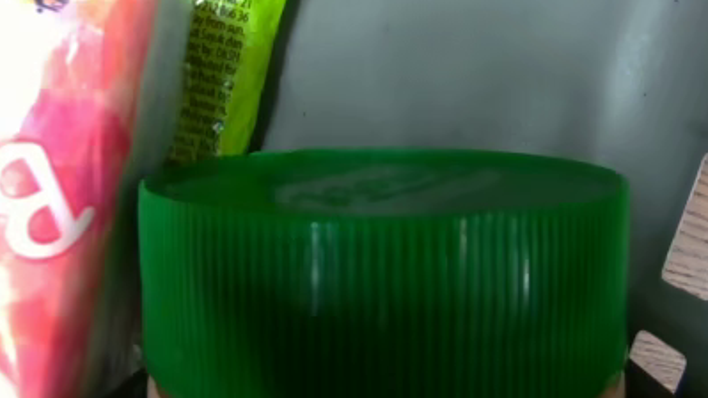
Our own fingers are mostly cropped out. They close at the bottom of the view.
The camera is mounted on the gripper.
What is the full left/right, up/down, forward/back move of the jaws toward the packet at x=4, y=27? No need to be exact. Answer in a sentence.
Answer: You'd move 5 centimetres to the left, 6 centimetres up and 0 centimetres back.
